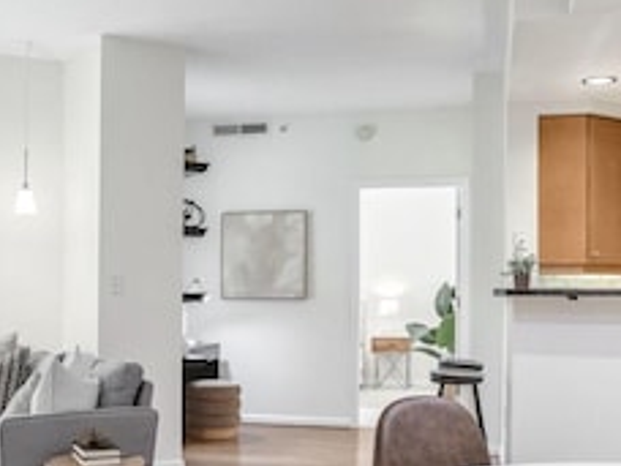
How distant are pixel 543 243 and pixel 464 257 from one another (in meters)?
1.53

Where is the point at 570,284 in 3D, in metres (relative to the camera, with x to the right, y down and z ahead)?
(1.77, 0.37, 6.55)

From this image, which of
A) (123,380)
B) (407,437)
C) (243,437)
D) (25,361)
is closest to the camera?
(407,437)

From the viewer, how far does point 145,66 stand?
233 inches

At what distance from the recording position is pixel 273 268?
8193 mm

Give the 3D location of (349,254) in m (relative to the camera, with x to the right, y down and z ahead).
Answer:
(0.32, 0.20, 8.10)

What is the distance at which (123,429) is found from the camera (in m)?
4.17

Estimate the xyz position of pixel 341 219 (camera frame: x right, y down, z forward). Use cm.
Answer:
(25, -10, 814)

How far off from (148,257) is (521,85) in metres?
2.51

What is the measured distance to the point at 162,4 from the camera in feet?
16.9

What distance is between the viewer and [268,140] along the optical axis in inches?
330

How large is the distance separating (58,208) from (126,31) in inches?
54.1

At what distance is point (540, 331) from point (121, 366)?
2105mm

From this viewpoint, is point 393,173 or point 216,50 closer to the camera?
point 216,50

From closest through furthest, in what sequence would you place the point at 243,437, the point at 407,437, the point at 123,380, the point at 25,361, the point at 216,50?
the point at 407,437 → the point at 123,380 → the point at 25,361 → the point at 216,50 → the point at 243,437

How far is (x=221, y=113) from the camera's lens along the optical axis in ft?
27.1

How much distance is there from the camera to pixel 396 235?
11393 mm

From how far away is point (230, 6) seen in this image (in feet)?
17.1

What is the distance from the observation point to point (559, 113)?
643 centimetres

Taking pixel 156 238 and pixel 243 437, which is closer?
pixel 156 238

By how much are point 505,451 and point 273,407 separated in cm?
333

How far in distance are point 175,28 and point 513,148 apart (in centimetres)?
243

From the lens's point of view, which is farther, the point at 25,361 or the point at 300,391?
the point at 300,391
